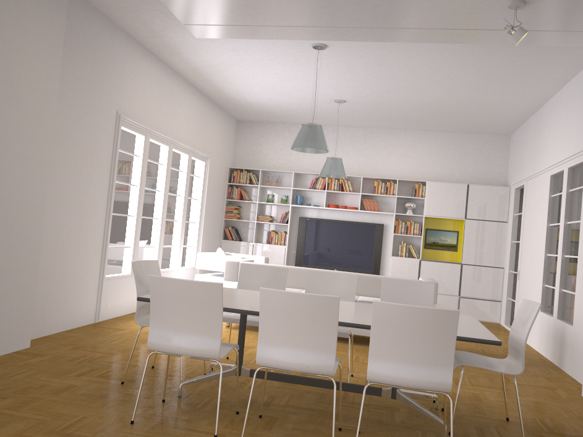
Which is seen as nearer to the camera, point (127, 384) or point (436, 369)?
point (436, 369)

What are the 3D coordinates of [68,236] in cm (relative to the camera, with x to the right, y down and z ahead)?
(-235, 19, 576)

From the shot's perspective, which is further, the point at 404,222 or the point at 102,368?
the point at 404,222

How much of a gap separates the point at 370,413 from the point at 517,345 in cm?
117

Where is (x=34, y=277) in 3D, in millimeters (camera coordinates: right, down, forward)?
(-2347, 536, 4984)

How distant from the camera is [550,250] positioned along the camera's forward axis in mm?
7329

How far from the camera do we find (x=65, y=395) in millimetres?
3789

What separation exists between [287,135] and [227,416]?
809 centimetres

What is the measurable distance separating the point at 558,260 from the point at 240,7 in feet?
15.8

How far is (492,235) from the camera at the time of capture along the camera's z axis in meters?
10.00

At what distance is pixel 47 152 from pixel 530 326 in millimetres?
4273

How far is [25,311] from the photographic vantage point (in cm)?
491

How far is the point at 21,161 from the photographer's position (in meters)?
4.68

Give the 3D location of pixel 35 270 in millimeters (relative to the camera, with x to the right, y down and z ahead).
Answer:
(-2341, 475, 4993)

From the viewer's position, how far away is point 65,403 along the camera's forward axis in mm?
3618

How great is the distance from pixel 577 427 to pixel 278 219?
7.43 m

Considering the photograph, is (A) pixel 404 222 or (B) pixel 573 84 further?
(A) pixel 404 222

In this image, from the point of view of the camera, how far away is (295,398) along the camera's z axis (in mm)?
4220

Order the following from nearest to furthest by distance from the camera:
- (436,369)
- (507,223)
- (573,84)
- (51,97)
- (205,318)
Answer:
(436,369), (205,318), (51,97), (573,84), (507,223)

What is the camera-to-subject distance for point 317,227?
10.8m

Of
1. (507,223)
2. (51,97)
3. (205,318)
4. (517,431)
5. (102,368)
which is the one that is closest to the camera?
(205,318)

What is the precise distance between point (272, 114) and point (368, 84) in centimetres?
294

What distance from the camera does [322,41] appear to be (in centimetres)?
629
